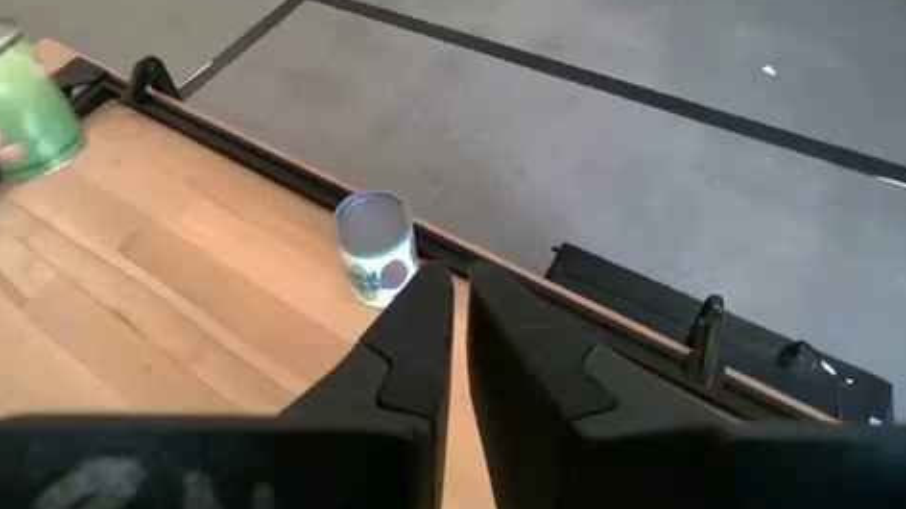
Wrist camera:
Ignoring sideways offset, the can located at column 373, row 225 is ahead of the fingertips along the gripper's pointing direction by 36cm.
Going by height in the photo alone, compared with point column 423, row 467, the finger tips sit higher.
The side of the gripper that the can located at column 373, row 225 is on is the left.
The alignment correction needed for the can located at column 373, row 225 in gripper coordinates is 3cm to the left and 14cm down.
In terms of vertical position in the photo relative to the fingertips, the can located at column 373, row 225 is further up.
